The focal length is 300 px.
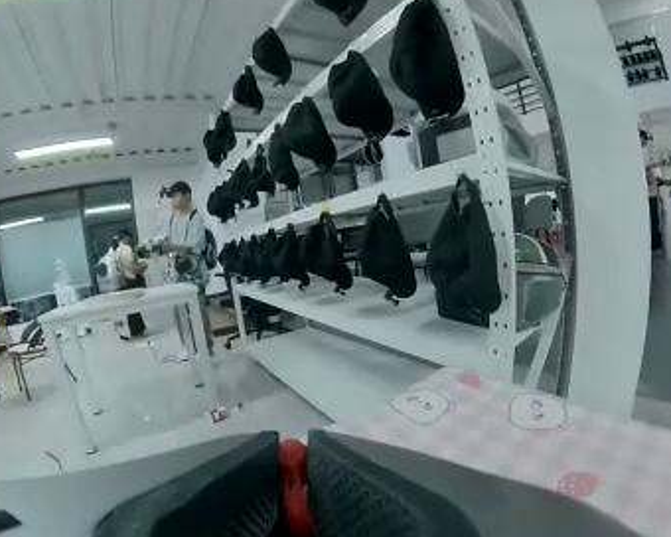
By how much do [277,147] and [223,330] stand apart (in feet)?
8.10

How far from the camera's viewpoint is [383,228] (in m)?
0.73

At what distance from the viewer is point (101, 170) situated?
393.4 cm

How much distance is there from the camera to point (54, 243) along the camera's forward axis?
3.65m

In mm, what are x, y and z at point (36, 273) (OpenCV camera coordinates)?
(-4877, 13, 3472)

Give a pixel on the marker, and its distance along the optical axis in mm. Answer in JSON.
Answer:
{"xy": [293, 492], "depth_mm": 95}

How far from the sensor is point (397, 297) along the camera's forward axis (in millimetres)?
796

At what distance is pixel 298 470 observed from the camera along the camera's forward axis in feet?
0.33

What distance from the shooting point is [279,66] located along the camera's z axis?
104.7 cm

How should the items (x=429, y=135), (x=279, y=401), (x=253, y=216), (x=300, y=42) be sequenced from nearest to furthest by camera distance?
(x=429, y=135) → (x=300, y=42) → (x=279, y=401) → (x=253, y=216)

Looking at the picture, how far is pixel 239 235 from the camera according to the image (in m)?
1.86

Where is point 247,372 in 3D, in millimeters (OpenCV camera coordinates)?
(-671, 807, 2151)

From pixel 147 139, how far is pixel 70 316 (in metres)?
3.87

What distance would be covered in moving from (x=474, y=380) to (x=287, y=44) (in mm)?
1518

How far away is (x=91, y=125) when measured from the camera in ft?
8.89

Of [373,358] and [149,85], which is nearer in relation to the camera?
[373,358]

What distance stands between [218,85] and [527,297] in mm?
3714

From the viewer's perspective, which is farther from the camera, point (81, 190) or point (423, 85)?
point (81, 190)
